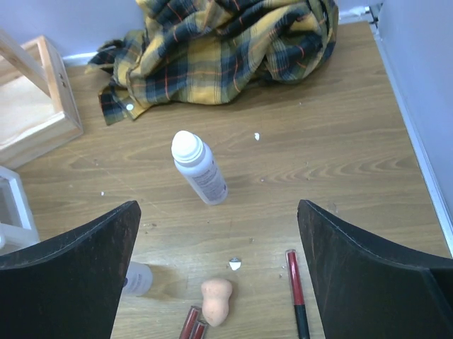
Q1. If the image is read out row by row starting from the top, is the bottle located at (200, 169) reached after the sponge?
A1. No

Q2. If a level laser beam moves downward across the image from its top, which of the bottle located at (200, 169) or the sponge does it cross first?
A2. The bottle

